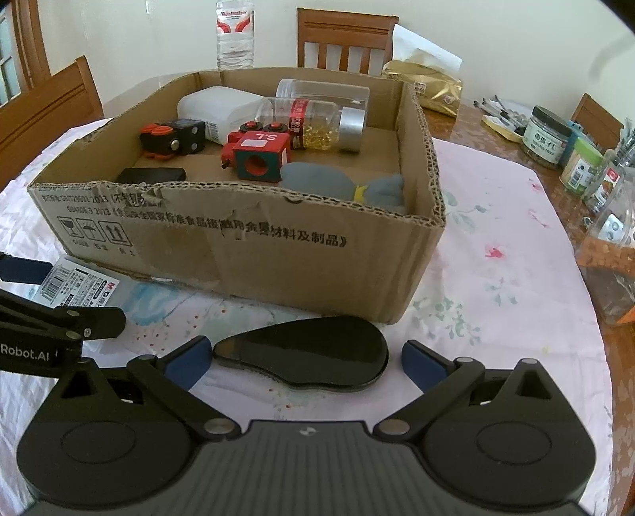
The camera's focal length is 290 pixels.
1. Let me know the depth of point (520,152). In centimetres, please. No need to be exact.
about 33 centimetres
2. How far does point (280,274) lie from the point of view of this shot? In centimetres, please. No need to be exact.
about 14 centimetres
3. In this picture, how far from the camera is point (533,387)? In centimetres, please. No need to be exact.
about 7 centimetres
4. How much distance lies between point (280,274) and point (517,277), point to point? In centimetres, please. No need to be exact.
about 18 centimetres
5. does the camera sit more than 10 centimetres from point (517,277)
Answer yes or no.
yes
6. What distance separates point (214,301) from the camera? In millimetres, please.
about 167 millimetres
